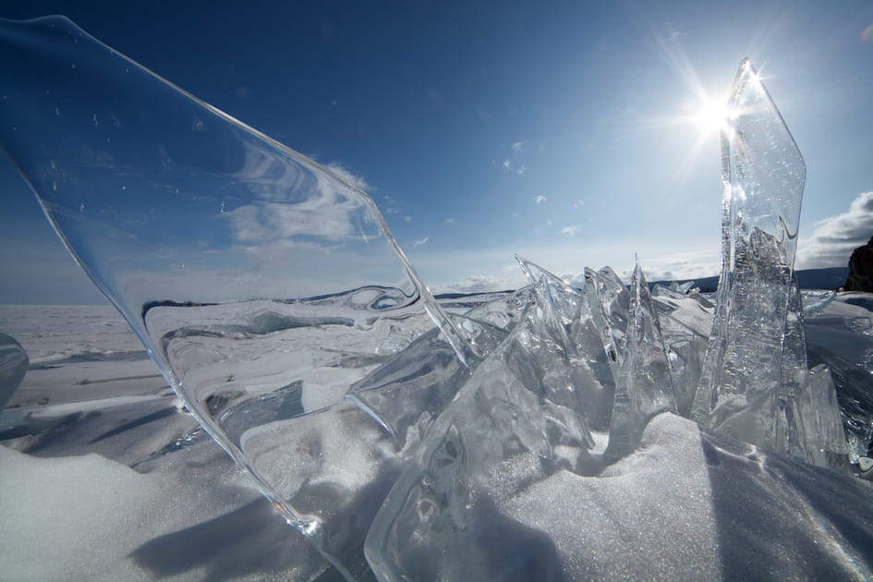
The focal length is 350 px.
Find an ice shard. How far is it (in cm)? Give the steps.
Position in the image: (753, 270)
Edge pixels: (745, 439), (750, 65)
Size in the image = sqrt((750 - 745)^2 + (439 - 65)^2) = 374 px
Real size ≈ 85.0 cm
Distance = focal length * real size / size in the image = 350 * 85.0 / 374 = 79.5 cm
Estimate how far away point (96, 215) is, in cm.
47.6
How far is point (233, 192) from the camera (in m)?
0.56
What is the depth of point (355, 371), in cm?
69.1
